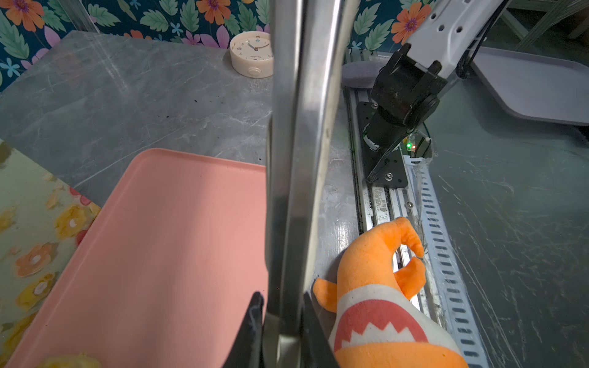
| left or right from the gripper to the pink tray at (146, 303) | Left. |
